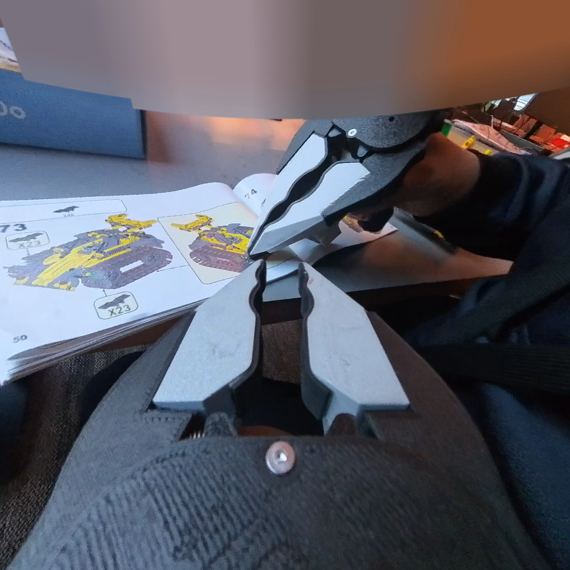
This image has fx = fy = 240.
Operator: what depth is the surface at (521,207) at
Robot: 21.8 cm
Operator: Is the gap between the camera and the surface at (195,395) smaller than 10 cm? Yes or no?
Robot: yes
Operator: how far away is the surface at (308,382) from the camera in this shot
Robot: 7.2 cm
